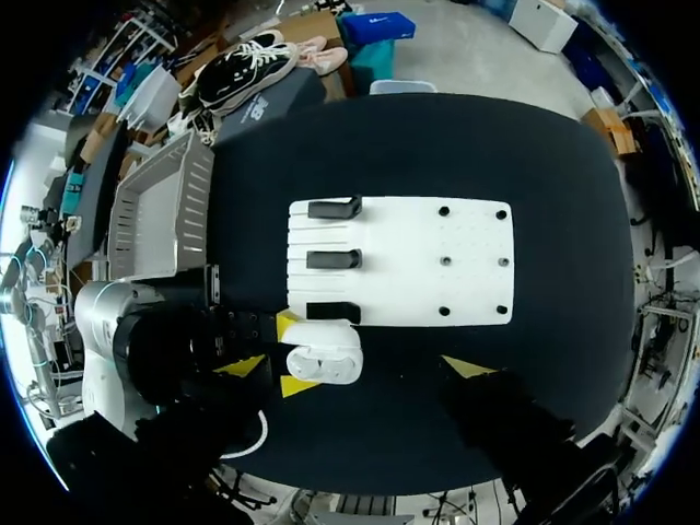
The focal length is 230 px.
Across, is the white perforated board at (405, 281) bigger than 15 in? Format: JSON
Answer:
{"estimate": false}
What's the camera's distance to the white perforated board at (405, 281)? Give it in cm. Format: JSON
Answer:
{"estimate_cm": 27.4}
